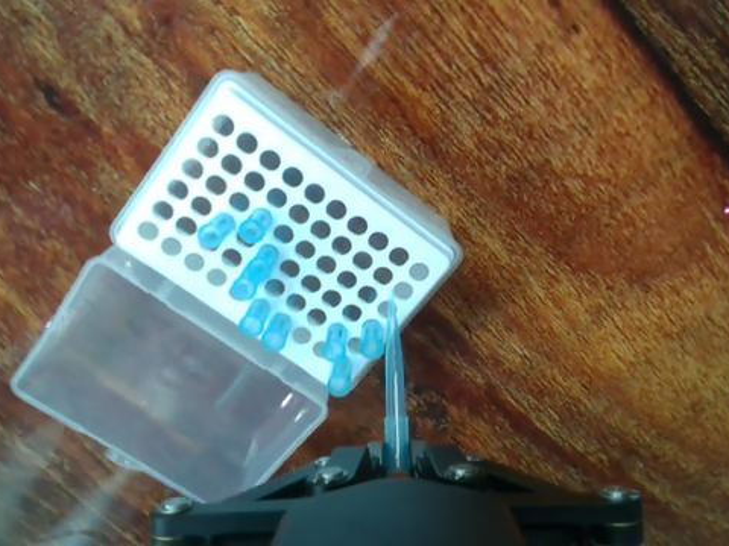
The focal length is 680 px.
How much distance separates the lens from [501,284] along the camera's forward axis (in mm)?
336

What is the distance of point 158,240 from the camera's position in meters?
0.28

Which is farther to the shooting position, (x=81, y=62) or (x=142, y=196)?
(x=81, y=62)

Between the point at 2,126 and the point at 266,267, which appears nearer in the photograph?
the point at 266,267

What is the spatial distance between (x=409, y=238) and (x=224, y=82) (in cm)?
9.1

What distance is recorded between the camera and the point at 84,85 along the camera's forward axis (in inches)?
12.30

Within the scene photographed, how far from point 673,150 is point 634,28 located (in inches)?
2.33

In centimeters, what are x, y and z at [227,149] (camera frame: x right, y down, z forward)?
(-5.2, -4.7, 26.4)

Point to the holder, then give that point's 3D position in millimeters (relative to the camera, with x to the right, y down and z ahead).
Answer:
[287,223], at (-30, -19, 273)

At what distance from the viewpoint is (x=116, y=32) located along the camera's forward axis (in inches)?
11.99

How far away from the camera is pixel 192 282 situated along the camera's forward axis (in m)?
0.28

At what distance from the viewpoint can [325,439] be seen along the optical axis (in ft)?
1.21

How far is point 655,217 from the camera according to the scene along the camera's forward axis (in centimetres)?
32.2

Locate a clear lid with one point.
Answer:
(161, 376)

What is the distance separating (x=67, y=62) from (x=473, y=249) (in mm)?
200

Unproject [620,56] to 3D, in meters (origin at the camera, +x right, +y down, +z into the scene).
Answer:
(0.114, -0.096, 0.299)

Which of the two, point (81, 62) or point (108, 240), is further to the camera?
point (108, 240)

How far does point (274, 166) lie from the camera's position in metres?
0.27

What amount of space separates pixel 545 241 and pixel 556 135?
51 millimetres
